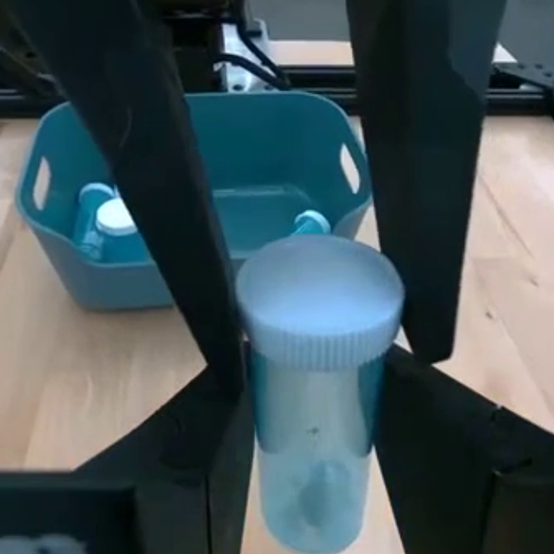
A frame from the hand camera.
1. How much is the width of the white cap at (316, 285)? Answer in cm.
About 2.4 cm.
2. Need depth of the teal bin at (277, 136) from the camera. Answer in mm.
Its depth is about 402 mm.
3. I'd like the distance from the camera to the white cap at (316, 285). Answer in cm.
Around 8.2 cm.
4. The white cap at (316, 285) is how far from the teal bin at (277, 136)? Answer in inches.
That's roughly 13.2 in.
